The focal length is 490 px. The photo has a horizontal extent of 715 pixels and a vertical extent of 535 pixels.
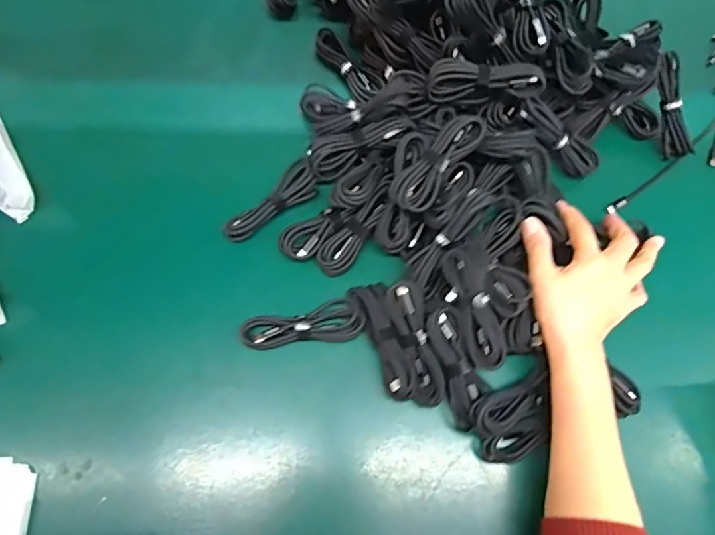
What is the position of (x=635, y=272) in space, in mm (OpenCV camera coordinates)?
(262, 5, 457)

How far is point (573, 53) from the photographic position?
49.5 cm

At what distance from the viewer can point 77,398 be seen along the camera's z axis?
458 millimetres

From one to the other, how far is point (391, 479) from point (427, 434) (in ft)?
0.168

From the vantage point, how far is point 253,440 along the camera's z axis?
1.484 ft

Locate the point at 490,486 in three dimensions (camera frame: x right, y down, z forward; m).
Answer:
(0.117, 0.193, 0.425)

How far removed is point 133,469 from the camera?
0.433 m

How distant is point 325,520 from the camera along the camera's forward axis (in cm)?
42.1

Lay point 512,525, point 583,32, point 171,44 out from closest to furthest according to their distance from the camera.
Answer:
point 512,525
point 583,32
point 171,44

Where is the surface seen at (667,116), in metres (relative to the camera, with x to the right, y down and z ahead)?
(0.334, -0.162, 0.526)

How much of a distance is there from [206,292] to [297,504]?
0.222 meters

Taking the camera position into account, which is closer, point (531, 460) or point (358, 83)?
point (531, 460)

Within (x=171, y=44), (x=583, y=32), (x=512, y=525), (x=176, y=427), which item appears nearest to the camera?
(x=512, y=525)

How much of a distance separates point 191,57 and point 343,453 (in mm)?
477

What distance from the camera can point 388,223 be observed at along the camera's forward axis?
47.0 centimetres

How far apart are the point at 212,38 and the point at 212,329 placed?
36.6 centimetres

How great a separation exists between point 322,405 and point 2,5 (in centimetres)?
60.3

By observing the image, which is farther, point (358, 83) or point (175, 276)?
point (358, 83)

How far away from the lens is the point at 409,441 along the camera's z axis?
440 millimetres

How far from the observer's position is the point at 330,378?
46.7cm

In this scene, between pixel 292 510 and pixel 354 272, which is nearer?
pixel 292 510

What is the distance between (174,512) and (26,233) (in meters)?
0.311

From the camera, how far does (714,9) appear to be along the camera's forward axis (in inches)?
25.14
